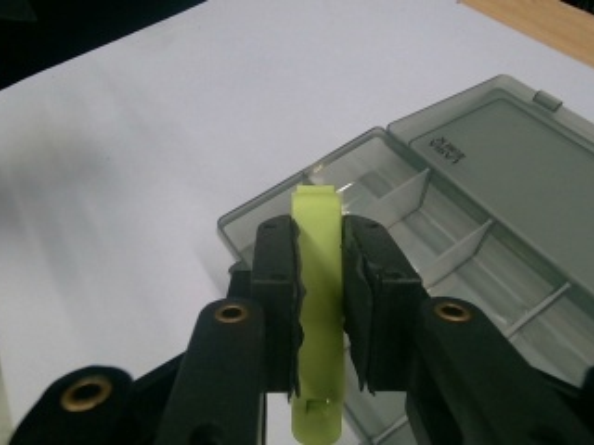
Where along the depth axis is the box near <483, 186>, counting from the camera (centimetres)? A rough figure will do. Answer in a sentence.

The box near <483, 186> has a depth from the camera of 28 cm.

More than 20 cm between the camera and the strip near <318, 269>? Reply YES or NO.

NO.

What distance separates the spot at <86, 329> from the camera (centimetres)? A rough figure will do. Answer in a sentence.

The spot at <86, 329> lies at roughly 26 cm from the camera.

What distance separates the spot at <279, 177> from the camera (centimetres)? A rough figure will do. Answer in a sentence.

The spot at <279, 177> lies at roughly 31 cm from the camera.

